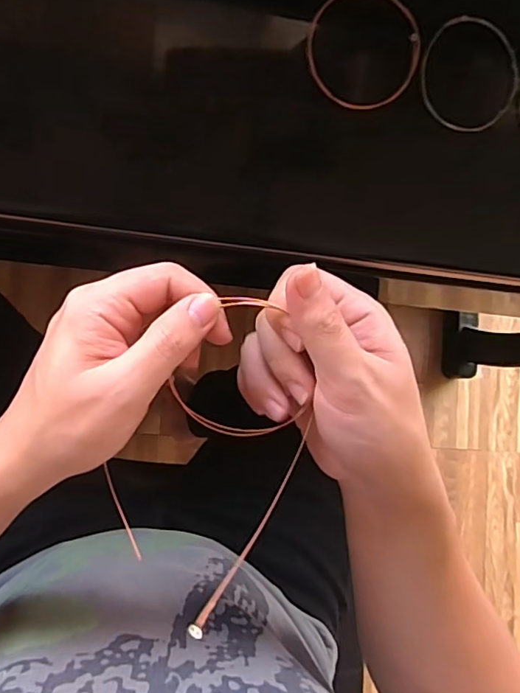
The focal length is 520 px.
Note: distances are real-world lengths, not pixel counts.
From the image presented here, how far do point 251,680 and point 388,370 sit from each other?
181 millimetres

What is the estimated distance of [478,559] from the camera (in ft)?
4.047

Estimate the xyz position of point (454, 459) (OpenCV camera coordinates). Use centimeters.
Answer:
(43.2, 25.7, 122.2)

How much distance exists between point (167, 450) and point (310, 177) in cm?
74.7

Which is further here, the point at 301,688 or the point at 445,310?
the point at 445,310

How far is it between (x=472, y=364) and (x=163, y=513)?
2.903 ft

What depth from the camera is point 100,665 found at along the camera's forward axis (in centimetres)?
26.5

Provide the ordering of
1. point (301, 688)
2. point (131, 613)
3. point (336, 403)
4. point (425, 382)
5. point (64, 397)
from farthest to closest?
point (425, 382) → point (131, 613) → point (301, 688) → point (336, 403) → point (64, 397)

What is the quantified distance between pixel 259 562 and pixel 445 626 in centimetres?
24.2

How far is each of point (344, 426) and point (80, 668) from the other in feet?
0.612

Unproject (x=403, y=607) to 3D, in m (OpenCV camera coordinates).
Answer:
(0.081, 0.149, 0.303)

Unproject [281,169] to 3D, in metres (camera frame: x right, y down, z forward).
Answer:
(0.048, -0.446, 1.356)

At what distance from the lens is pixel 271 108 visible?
130.6 centimetres

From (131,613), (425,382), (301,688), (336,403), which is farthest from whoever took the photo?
(425,382)

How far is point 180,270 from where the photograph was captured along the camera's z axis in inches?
9.19

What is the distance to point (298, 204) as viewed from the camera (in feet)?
4.409

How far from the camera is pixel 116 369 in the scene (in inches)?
8.22

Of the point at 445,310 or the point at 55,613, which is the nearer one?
the point at 55,613

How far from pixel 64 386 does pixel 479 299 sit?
4.141 ft

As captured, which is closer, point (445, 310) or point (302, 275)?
point (302, 275)

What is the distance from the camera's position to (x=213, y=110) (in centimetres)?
135.4

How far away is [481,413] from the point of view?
1264 mm

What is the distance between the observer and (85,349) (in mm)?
213
